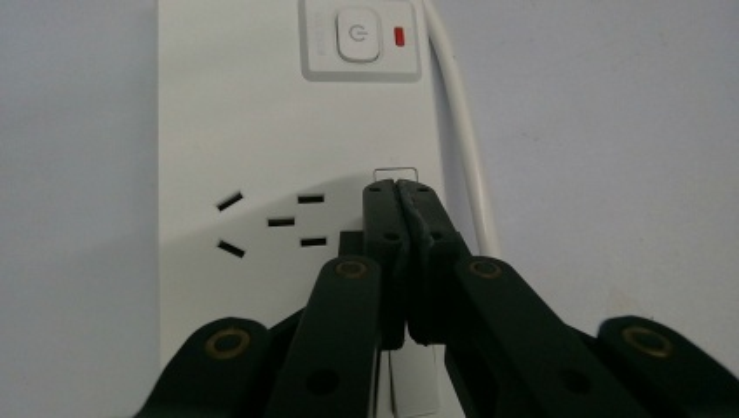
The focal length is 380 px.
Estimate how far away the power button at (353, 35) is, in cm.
12.7
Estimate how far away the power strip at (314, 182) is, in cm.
11.3
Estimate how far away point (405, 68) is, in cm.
12.3
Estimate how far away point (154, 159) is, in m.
0.13
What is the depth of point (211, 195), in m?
0.11
